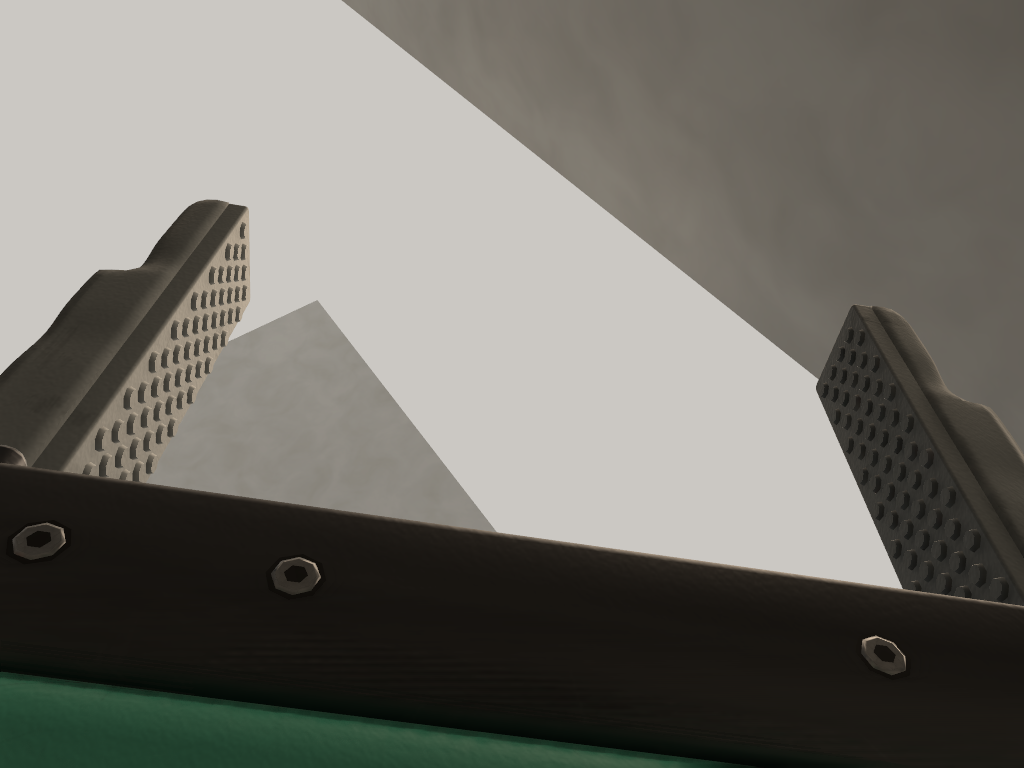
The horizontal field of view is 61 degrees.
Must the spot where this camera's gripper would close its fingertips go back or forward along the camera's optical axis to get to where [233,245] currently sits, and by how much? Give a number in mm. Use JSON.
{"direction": "back", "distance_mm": 18}

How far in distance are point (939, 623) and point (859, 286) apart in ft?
7.82

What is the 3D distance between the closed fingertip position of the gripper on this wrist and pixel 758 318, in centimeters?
267.1

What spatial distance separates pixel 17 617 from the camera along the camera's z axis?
0.06m

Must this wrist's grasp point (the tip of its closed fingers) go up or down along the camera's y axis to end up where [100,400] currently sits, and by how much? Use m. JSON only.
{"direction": "down", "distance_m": 0.018}

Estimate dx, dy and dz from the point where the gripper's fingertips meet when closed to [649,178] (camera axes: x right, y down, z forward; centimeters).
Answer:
(44.7, -66.2, 270.3)

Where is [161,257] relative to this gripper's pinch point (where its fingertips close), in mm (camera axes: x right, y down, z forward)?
(-61, -4, -29)

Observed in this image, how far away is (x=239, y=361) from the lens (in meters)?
8.70

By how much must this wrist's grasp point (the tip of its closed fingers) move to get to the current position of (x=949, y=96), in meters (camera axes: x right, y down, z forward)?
(0.902, -0.582, 1.642)

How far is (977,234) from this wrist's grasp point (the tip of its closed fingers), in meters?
2.04

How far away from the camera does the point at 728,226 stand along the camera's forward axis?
2.63m

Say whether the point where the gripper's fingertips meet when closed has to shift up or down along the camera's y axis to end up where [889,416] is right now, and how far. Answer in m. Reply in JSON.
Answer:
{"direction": "down", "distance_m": 0.021}

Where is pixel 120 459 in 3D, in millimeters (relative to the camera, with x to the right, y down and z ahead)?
(-50, 10, 110)

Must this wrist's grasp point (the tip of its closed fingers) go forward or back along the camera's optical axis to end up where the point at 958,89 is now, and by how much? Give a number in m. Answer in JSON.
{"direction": "forward", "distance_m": 1.617}

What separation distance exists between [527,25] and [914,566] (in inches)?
126.47

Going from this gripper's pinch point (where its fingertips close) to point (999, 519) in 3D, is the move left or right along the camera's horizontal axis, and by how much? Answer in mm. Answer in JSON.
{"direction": "right", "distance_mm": 58}

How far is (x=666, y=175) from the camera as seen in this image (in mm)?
2779

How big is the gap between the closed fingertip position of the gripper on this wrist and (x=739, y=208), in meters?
2.52

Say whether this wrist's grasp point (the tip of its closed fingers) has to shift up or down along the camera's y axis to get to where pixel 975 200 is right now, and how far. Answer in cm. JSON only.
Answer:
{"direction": "up", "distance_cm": 37.9}

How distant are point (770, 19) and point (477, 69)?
167.2cm
